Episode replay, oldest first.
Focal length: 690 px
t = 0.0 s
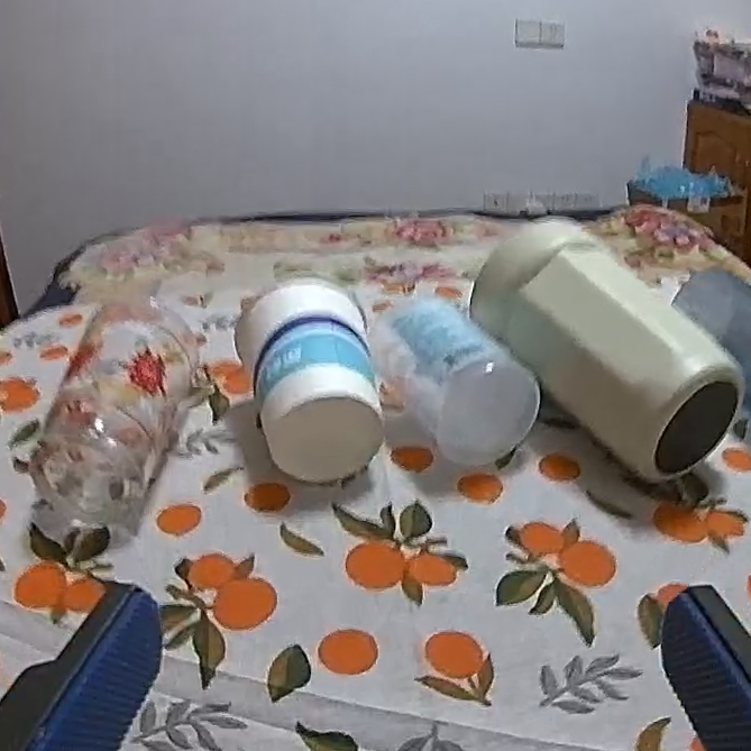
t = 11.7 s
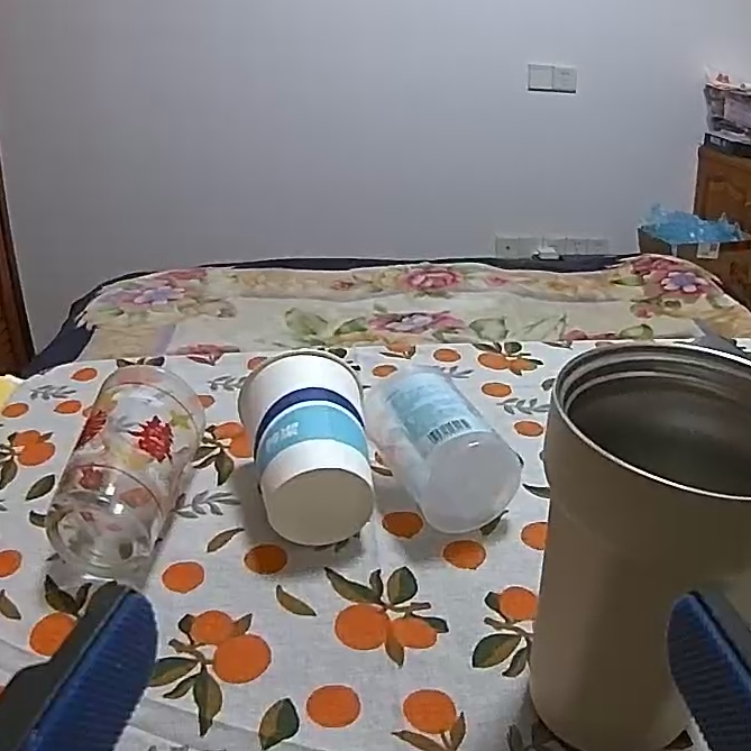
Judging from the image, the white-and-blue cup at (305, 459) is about 103 mm long.
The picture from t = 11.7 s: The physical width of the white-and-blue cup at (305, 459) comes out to 55 mm.
